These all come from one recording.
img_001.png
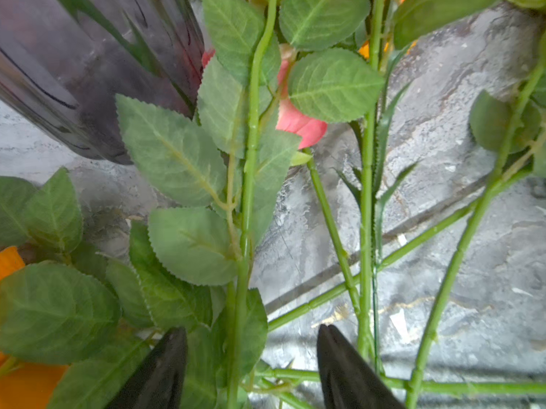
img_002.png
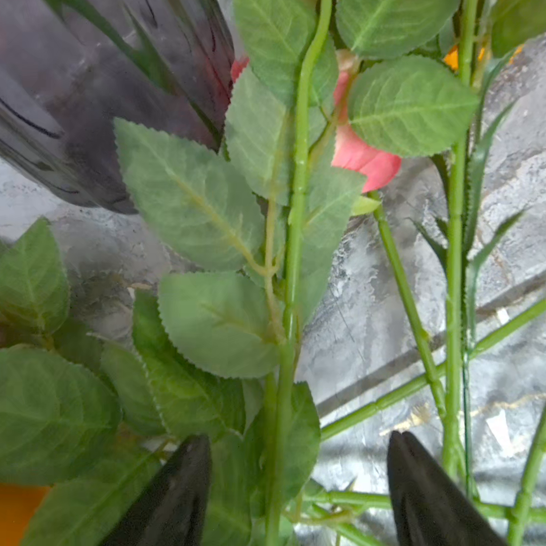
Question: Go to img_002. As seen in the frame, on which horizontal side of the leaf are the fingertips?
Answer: right

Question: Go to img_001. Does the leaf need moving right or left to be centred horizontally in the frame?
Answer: right

